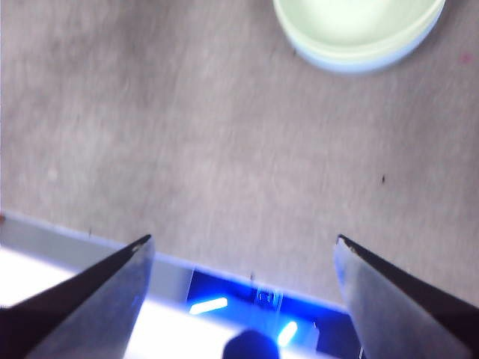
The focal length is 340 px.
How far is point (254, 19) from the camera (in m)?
0.387
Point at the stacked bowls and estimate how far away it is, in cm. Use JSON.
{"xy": [359, 30], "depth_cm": 33.0}
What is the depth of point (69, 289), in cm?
6.9
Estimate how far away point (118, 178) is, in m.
0.423
